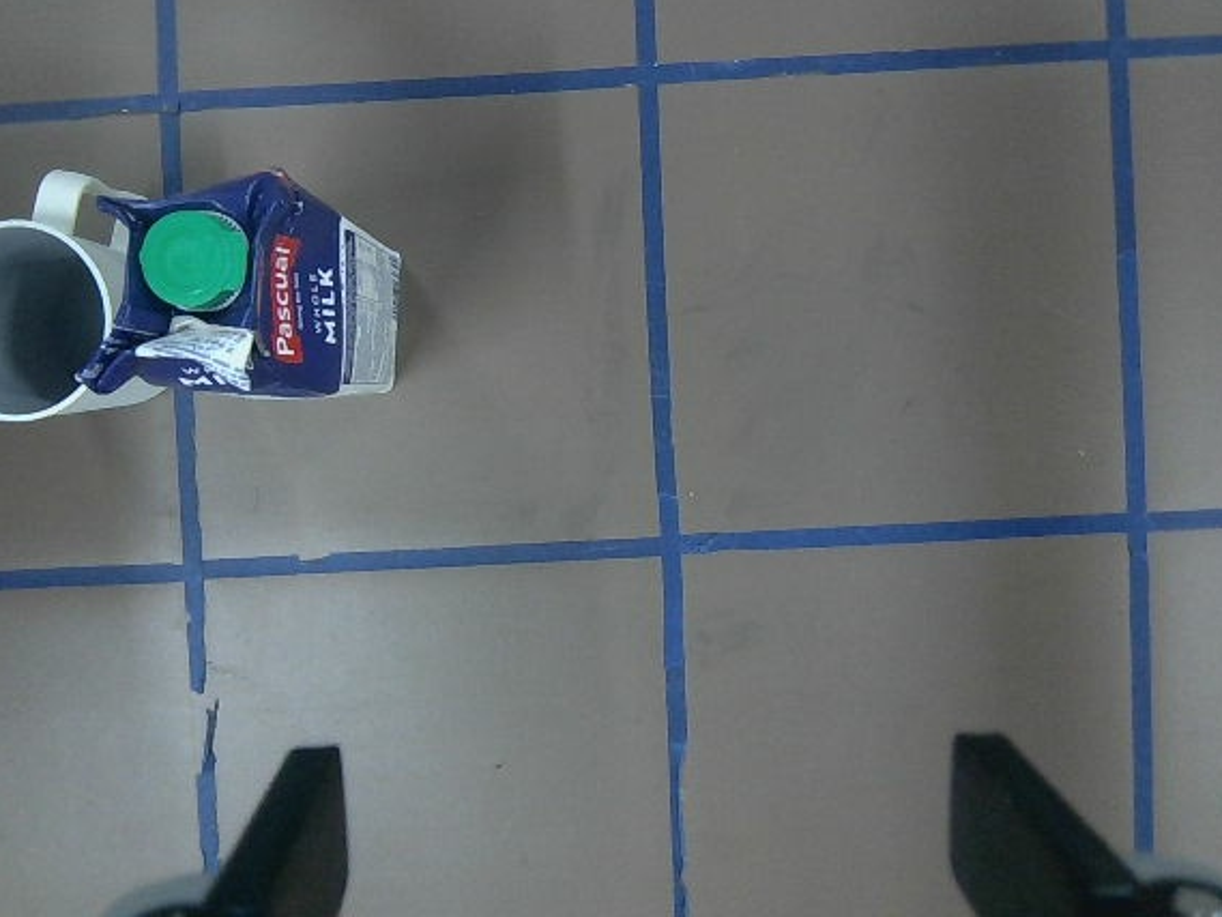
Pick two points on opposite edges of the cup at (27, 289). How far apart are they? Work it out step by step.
Physical size ≈ 9.0 cm
Edge pixels: (18, 219), (46, 416)
Size in the image = √((46 - 18)² + (416 - 219)²) = 199 px
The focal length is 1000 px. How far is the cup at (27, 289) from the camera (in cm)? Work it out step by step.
Distance = focal length × physical size / size in the image = 1000 × 9.0 / 199 = 45.2 cm
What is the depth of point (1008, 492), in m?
0.506
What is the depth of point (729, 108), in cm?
50.0
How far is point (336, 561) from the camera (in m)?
0.511
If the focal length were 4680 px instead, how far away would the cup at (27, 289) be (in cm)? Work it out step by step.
Distance = focal length × physical size / size in the image = 4680 × 9.0 / 199 = 211.7 cm
